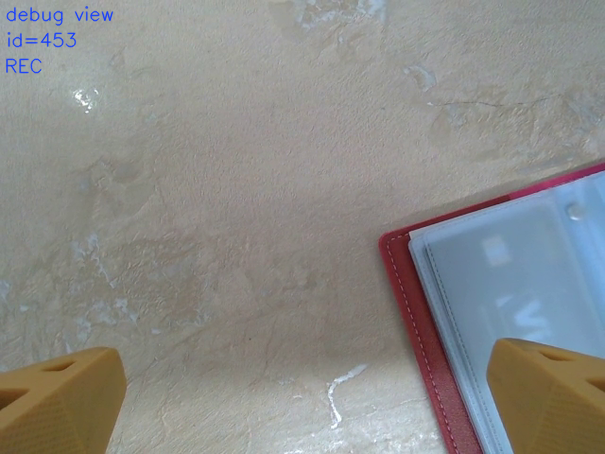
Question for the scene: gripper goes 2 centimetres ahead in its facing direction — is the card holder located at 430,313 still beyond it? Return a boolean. true
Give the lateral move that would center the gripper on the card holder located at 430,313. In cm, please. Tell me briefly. Roughly 5.2 centimetres to the right for the card holder located at 430,313.
